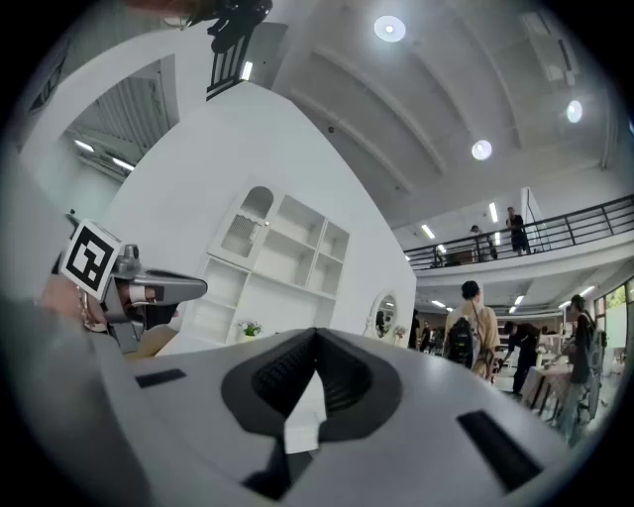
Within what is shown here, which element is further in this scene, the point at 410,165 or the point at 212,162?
the point at 410,165

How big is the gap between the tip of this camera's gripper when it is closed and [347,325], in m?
1.578

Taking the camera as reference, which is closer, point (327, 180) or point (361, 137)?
point (327, 180)

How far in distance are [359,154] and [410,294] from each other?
4443 mm

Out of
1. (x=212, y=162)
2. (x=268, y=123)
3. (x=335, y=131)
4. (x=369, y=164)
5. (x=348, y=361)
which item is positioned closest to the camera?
(x=348, y=361)

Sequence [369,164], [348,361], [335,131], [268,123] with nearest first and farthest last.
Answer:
[348,361] → [268,123] → [335,131] → [369,164]

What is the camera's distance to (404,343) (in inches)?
75.57

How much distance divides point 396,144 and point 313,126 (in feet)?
12.012

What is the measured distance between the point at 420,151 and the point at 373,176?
1766mm

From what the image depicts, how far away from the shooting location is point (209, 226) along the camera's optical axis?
0.861m

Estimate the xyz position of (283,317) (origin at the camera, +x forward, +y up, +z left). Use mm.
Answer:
(1186, -531, 299)

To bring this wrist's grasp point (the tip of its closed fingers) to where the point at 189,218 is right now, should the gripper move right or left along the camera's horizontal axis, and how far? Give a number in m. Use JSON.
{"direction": "left", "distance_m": 0.839}

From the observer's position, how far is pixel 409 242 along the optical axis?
547.4 centimetres

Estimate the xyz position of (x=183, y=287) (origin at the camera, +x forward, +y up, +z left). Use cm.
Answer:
(15.9, -4.5, 18.3)

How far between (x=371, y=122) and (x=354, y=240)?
14.152 ft

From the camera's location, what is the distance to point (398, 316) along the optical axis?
1930mm

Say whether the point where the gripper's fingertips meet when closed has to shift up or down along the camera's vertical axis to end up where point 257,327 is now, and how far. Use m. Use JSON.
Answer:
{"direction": "down", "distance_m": 0.454}

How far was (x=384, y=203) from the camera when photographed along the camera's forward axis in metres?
5.101

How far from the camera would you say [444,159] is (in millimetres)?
3479

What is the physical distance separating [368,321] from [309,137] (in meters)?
2.390

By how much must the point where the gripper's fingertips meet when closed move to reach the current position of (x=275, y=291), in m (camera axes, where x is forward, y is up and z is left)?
(1.084, -0.256, 0.352)

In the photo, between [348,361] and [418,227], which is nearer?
[348,361]

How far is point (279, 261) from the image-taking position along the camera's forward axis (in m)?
1.242

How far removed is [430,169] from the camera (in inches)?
157.41

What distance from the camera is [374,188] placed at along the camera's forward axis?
15.540 ft

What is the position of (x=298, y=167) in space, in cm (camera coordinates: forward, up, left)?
(142.0, 90.2, 21.5)

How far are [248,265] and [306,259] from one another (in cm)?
49.7
